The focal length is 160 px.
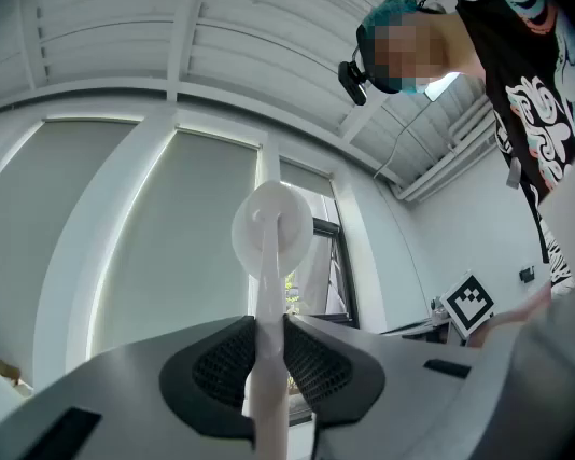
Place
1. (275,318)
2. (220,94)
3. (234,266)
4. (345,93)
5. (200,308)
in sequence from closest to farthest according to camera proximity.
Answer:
(275,318) → (200,308) → (234,266) → (220,94) → (345,93)

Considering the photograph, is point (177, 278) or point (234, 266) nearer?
point (177, 278)

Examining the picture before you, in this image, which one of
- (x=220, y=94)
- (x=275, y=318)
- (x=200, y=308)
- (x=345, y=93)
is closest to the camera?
(x=275, y=318)

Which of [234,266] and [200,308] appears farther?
[234,266]

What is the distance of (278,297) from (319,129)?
5.711 feet

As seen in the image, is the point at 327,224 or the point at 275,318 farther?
the point at 327,224

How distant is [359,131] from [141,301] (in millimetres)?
2394

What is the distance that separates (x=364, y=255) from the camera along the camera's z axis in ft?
4.225

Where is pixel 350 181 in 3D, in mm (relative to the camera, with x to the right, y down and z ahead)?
(651, -499, 1617)

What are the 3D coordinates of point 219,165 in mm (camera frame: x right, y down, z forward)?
(-527, -516, 1166)

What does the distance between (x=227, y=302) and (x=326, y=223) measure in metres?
1.115

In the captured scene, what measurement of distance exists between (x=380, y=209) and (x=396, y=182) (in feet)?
2.714

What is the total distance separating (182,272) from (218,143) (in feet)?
3.703

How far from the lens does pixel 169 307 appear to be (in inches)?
24.74

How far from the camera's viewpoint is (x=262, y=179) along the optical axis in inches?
46.69

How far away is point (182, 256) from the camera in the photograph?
2.520 feet

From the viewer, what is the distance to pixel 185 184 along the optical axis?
0.965m

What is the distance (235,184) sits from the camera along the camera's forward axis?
3.770ft

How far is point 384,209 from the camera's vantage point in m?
1.733

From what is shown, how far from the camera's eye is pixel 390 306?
107.0 centimetres

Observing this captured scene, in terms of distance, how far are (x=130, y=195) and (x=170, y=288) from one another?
0.637m

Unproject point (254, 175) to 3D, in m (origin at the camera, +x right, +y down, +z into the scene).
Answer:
(-0.263, -0.454, 1.282)

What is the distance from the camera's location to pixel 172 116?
1026mm
